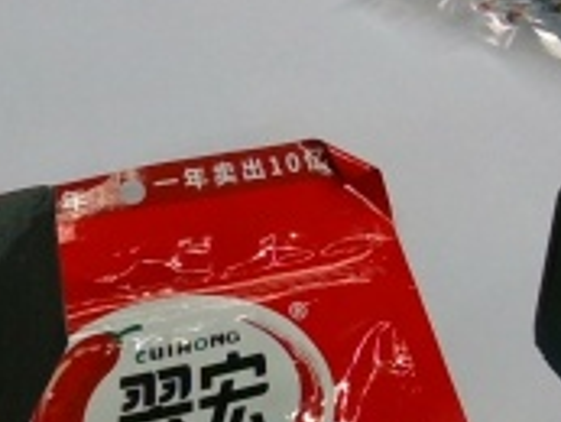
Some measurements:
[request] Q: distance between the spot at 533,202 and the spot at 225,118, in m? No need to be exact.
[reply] About 0.11 m.
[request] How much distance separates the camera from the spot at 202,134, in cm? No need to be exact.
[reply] That's 24 cm.
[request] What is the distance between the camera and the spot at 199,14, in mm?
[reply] Roughly 272 mm from the viewpoint.
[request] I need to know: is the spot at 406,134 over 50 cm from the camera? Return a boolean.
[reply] false
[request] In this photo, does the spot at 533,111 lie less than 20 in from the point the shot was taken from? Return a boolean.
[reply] true
